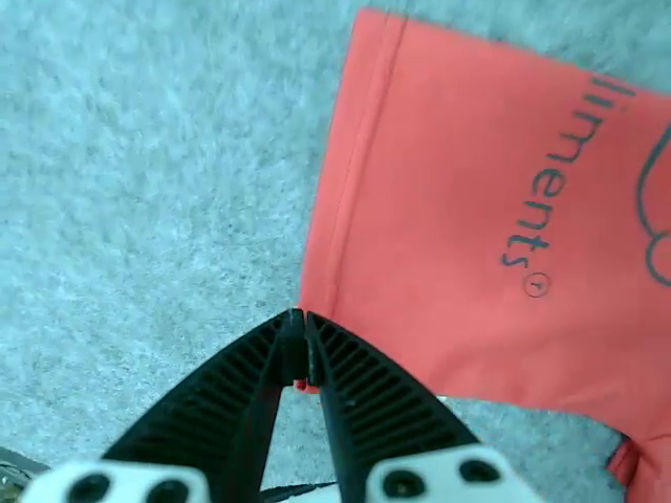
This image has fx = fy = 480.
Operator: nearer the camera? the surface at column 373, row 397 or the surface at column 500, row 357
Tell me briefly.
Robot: The nearer one is the surface at column 373, row 397.
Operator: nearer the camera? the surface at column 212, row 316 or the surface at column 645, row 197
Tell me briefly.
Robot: The nearer one is the surface at column 645, row 197.
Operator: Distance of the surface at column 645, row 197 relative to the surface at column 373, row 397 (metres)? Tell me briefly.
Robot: The distance is about 0.154 m.
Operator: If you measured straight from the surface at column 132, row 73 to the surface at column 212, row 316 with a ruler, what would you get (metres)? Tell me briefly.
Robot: They're about 0.108 m apart.
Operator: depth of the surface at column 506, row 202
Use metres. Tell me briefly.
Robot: It's roughly 0.185 m from the lens.
